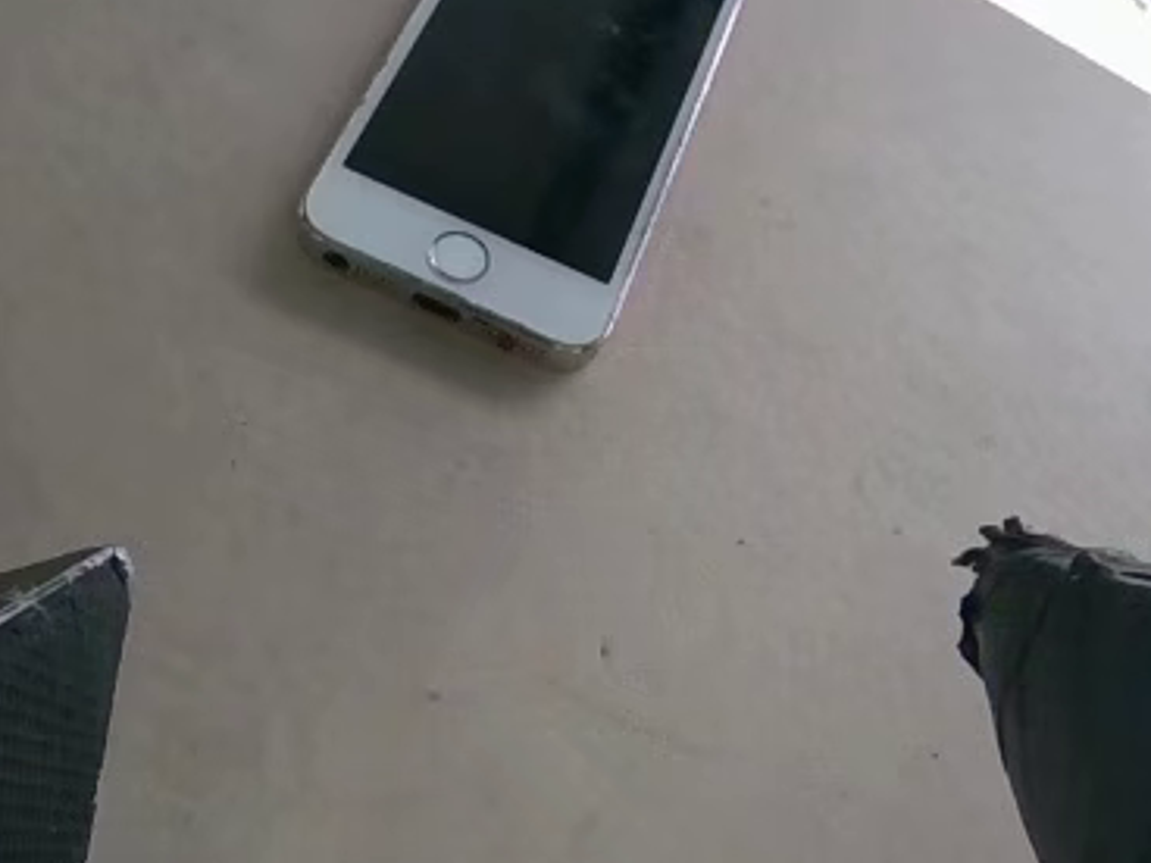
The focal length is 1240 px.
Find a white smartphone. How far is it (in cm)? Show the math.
Pixel: (498, 170)
Opposite edges: (397, 37), (678, 161)
Apparent size = sqrt((678 - 397)**2 + (161 - 37)**2) = 307 px
Real size ~ 5.5 cm
Distance from the camera = focal length * real size / apparent size = 1240 * 5.5 / 307 = 22.2 cm
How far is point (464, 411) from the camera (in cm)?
19.4
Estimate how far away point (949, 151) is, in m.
0.242
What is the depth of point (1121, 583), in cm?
8.1
